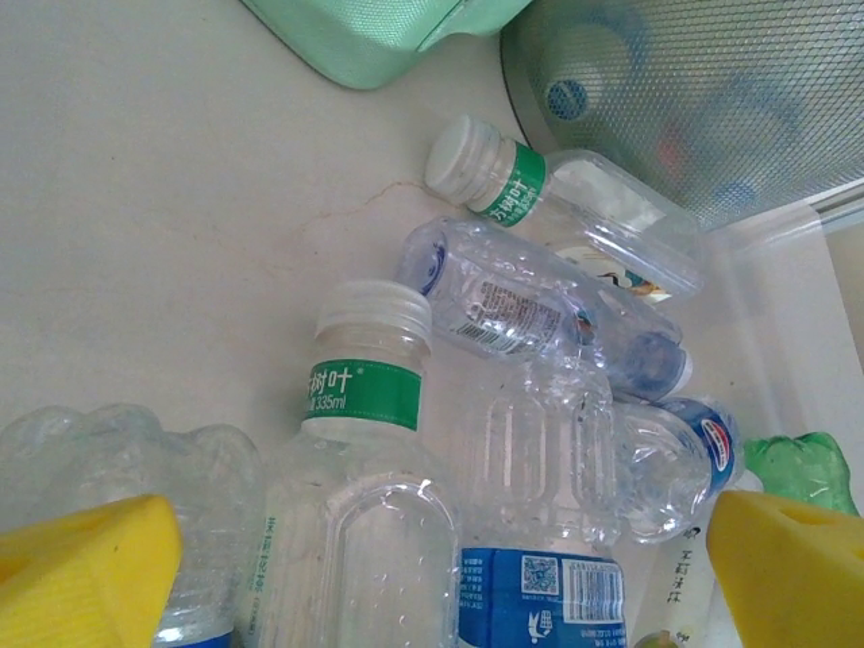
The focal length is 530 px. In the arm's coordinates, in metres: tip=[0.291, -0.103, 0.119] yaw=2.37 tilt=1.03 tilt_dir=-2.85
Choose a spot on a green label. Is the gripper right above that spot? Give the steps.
Green label: pixel (370, 390)
Spot straight below the gripper: (306, 529)
Error right in the image ≈ 0.019 m
Error up in the image ≈ 0.039 m
Image right, in the arm's axes = (cos(yaw), sin(yaw)) = (cos(2.37), sin(2.37)) = (-0.717, 0.697)
Image up, in the arm's axes = (-sin(yaw), cos(yaw)) = (-0.697, -0.717)
Move = error right × image right + error up × image up = 0.019 × (-0.717, 0.697) + 0.039 × (-0.697, -0.717) = (-0.041, -0.015) m
New position = tip + move = (0.291, -0.103) + (-0.041, -0.015) = (0.250, -0.118) m
Length of the move = √((-0.041)² + (-0.015)²) = 0.044 m
Lined up (within 0.02 m)? 0.044 ≥ 0.02, so no
